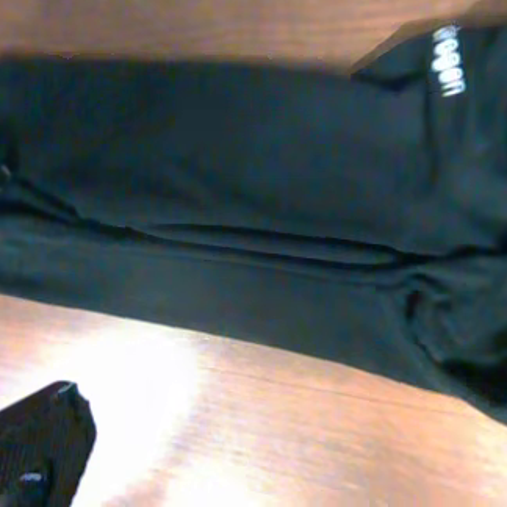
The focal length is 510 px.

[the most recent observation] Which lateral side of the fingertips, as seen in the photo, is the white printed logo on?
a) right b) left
a) right
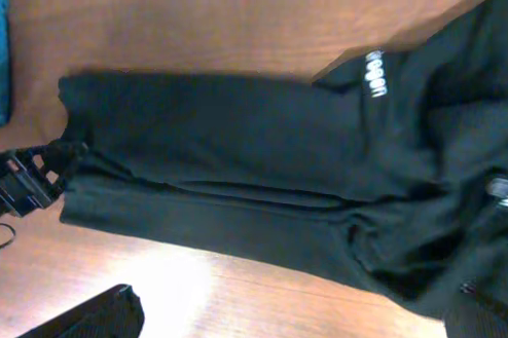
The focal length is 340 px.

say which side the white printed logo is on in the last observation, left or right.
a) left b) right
b) right
